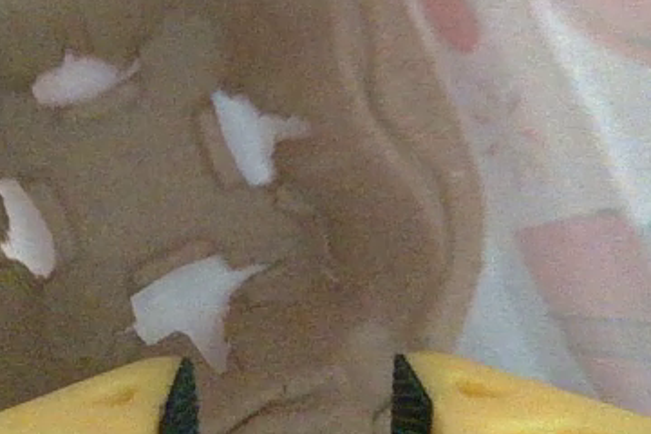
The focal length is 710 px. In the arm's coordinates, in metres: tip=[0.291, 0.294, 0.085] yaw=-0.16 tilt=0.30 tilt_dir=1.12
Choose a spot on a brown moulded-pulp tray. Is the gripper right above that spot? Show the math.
Brown moulded-pulp tray: at (66, 138)
Spot straight below the gripper: (263, 220)
Offset right in the picture ≈ -0.045 m
Offset up in the picture ≈ 0.020 m
Picture right, in the arm's axes = (cos(yaw), sin(yaw)) = (cos(-0.16), sin(-0.16)) = (0.987, -0.159)
Picture up, in the arm's axes = (-sin(yaw), cos(yaw)) = (0.159, 0.987)
Move = offset right × picture right + offset up × picture up = -0.045 × (0.987, -0.159) + 0.020 × (0.159, 0.987) = (-0.041, 0.027) m
Goal = tip + move = (0.291, 0.294) + (-0.041, 0.027) = (0.250, 0.321) m
Distance to move = √((-0.041)² + 0.027²) = 0.049 m
Lined up (within 0.02 m)? 0.049 ≥ 0.02, so no
